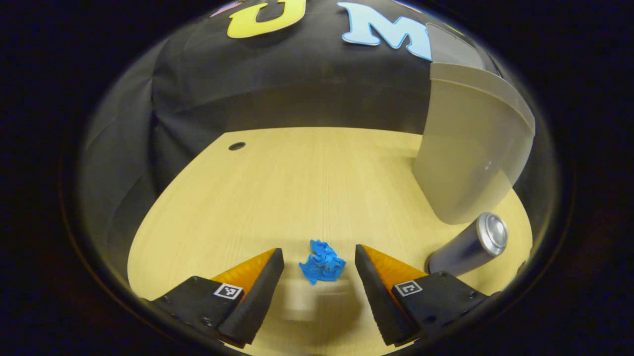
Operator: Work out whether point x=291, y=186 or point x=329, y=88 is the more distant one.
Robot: Point x=329, y=88
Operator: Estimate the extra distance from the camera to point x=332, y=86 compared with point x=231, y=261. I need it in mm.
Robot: 263mm
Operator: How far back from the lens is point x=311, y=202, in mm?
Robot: 250mm
